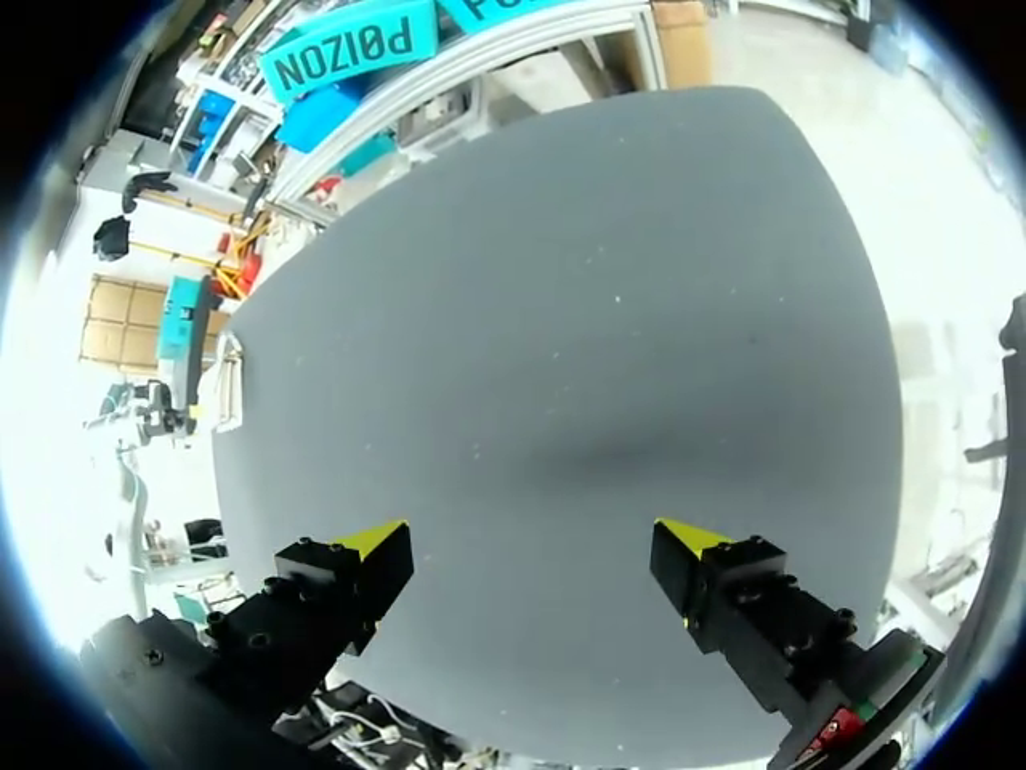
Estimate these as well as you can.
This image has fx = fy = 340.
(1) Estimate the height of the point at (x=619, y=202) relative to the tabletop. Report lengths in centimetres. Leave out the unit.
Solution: 0.0
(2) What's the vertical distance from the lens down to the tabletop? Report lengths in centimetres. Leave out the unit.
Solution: 22.6
